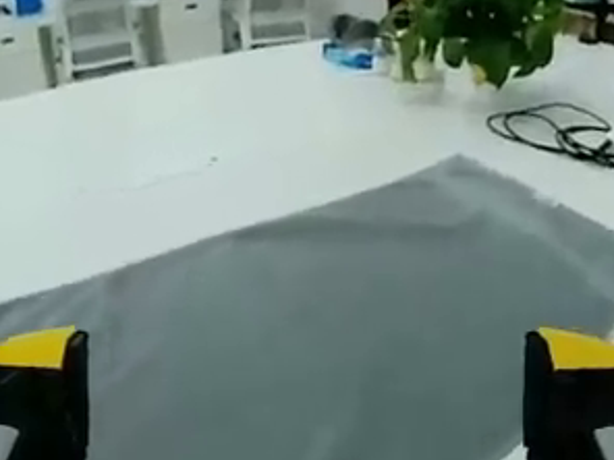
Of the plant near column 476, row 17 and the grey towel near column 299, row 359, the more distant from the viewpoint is the plant.
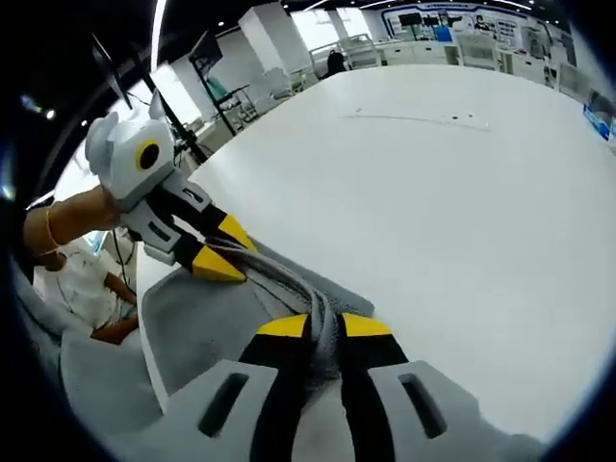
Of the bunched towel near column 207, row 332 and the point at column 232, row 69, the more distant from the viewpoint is the point at column 232, row 69.
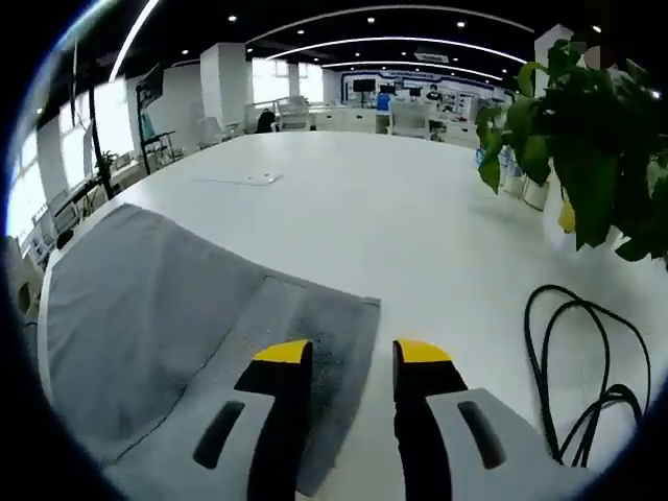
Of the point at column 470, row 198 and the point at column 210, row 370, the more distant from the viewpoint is the point at column 470, row 198.
